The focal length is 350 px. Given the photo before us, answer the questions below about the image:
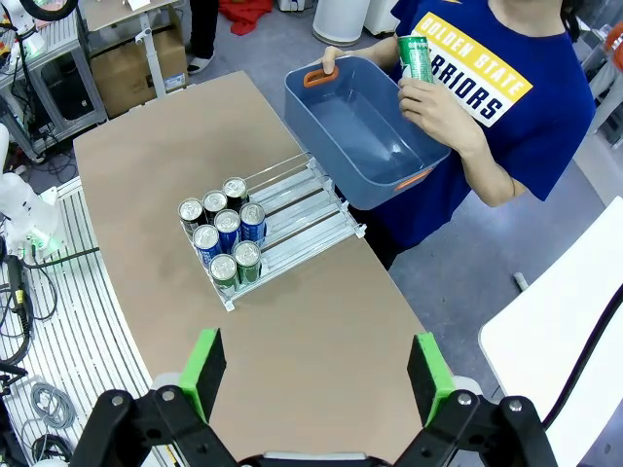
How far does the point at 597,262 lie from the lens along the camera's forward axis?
0.96 m

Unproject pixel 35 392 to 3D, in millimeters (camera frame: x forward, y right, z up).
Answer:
(681, -753, -413)

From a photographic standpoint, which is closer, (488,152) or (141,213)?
(488,152)

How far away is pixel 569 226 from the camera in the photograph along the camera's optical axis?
2.12 metres

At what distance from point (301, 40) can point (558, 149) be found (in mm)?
2424

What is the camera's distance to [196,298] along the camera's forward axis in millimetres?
749

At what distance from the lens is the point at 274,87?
217.6 centimetres

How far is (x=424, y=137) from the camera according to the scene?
65.0cm

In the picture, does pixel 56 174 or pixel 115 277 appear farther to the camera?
pixel 56 174

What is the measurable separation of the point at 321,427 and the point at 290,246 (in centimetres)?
41.7

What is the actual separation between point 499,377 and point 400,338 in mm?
313

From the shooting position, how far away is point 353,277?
0.81m

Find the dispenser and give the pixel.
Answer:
(302, 218)

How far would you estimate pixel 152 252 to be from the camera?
0.78 metres

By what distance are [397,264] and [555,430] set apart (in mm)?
1221

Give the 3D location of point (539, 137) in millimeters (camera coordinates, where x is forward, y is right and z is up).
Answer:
(519, 416, 189)

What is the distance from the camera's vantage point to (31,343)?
2.443 ft

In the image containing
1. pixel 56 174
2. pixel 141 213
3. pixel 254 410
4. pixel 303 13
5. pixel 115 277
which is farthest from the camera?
pixel 303 13
